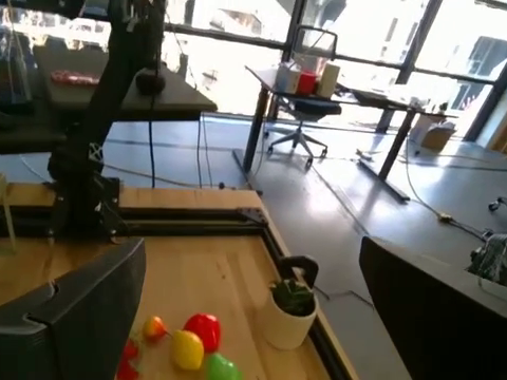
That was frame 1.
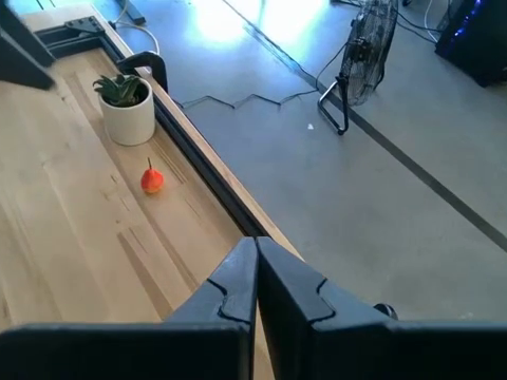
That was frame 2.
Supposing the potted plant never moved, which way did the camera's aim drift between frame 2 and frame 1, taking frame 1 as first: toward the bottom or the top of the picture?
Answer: The bottom.
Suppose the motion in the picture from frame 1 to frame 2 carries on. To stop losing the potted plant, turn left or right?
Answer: Left.
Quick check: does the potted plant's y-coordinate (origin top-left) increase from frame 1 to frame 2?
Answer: No.
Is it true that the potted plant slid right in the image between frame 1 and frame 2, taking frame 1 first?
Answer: No.
